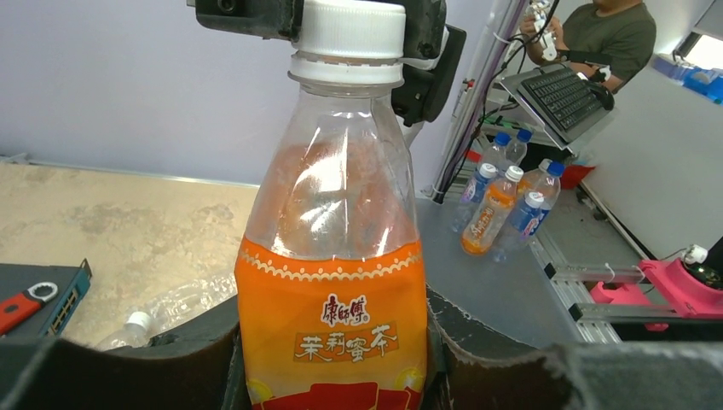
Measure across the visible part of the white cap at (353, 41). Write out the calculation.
Physical size: about 2.5 cm
Edges: (299, 38), (402, 44)
Size in pixels = sqrt((402 - 299)^2 + (44 - 38)^2) = 103 px
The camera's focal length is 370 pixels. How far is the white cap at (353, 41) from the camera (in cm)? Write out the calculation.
Distance = focal length * physical size / size in pixels = 370 * 2.5 / 103 = 9.0 cm
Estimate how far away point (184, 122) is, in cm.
79.0
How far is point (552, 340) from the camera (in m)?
0.706
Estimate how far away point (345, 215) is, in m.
0.083
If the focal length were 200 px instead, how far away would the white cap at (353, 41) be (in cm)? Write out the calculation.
Distance = focal length * physical size / size in pixels = 200 * 2.5 / 103 = 4.9 cm
